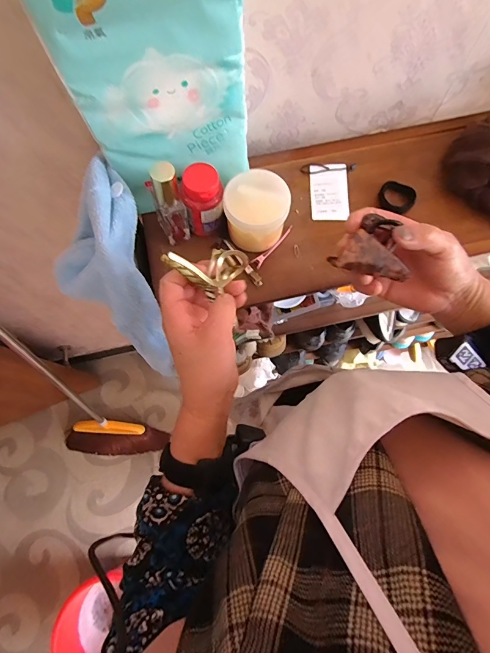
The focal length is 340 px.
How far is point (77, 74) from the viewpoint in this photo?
0.301m

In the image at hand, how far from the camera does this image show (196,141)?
1.305 feet

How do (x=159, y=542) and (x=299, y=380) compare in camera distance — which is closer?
(x=159, y=542)

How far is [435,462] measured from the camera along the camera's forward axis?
22.2cm

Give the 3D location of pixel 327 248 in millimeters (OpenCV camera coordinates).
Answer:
(113, -107, 469)

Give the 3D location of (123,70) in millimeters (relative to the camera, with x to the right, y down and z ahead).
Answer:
(-108, -228, 307)

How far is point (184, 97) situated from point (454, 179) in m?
0.373

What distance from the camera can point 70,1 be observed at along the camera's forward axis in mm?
248

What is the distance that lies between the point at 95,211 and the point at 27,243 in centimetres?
37.3

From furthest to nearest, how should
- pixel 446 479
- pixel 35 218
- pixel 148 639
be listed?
pixel 35 218 > pixel 148 639 > pixel 446 479

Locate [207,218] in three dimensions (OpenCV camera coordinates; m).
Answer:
(-0.047, -0.136, 0.432)

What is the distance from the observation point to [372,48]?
1.432 feet

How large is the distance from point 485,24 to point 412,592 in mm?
616

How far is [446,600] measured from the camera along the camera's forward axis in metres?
0.135

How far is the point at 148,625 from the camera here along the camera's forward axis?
254 millimetres

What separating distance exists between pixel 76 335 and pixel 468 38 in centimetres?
116.6

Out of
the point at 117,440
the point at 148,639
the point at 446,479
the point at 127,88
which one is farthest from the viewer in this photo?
the point at 117,440

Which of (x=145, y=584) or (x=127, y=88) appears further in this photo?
(x=127, y=88)

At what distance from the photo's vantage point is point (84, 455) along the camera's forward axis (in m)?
1.295

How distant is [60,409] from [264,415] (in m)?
1.137

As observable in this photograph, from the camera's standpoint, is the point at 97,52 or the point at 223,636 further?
the point at 97,52

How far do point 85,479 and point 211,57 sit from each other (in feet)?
4.463

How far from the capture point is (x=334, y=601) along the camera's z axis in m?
0.151
